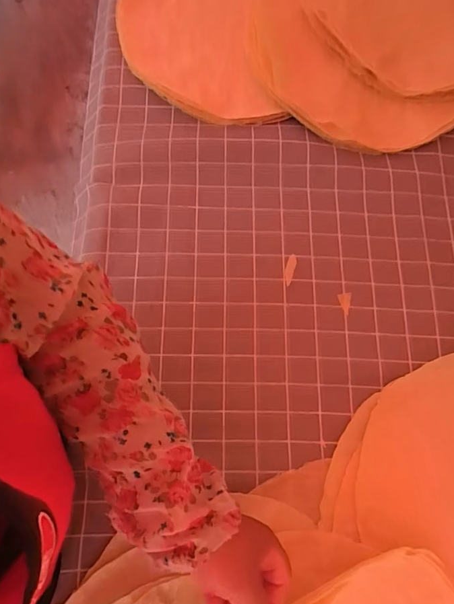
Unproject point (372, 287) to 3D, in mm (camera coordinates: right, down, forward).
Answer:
(197, -18, 523)

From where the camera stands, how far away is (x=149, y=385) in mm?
311

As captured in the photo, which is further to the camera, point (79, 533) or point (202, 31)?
point (202, 31)

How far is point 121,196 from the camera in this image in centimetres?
54.7

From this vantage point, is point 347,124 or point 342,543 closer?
point 342,543

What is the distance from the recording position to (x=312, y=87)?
54.9cm

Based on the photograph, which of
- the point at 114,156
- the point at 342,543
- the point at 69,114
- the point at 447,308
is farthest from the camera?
the point at 69,114

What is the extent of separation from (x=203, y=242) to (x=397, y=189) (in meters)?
0.288

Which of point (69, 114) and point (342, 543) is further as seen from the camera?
point (69, 114)

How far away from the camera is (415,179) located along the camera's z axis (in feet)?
1.855

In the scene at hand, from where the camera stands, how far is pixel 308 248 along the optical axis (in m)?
0.536

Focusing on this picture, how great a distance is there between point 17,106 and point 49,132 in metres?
0.151

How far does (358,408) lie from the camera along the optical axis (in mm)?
472

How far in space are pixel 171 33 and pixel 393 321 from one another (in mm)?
537

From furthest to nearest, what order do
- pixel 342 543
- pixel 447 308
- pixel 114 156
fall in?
pixel 114 156 → pixel 447 308 → pixel 342 543

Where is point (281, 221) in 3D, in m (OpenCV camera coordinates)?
(0.077, -0.111, 0.549)

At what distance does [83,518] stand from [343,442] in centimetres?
31.4

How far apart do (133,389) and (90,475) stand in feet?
0.742

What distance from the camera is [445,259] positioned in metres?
0.535

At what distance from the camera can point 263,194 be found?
56.0 cm

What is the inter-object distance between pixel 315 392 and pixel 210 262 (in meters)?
0.218

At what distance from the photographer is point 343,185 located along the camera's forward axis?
1.837 ft

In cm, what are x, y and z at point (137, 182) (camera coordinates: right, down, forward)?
(-12.3, -16.5, 55.3)
